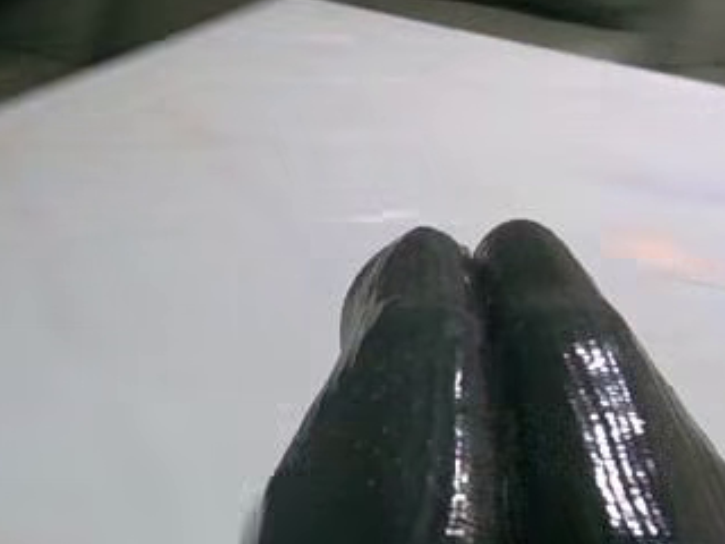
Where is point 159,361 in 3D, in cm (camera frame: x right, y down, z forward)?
(-7.4, 3.2, 34.2)

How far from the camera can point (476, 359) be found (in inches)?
2.87

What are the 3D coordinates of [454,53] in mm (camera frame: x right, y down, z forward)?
(86, -206, 853)

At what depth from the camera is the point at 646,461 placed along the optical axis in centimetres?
6.4

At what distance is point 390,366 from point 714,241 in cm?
45.3

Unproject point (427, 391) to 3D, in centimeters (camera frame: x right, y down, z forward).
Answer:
(0.5, 0.8, 6.6)

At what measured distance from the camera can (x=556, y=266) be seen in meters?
0.083

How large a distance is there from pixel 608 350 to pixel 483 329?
1.2cm

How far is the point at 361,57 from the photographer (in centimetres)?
82.5

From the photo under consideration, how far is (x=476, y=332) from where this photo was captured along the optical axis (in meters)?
0.076

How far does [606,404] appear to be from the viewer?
6.6cm

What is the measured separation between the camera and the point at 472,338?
0.244 ft

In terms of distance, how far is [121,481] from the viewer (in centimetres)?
28.5

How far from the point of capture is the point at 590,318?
0.243 ft
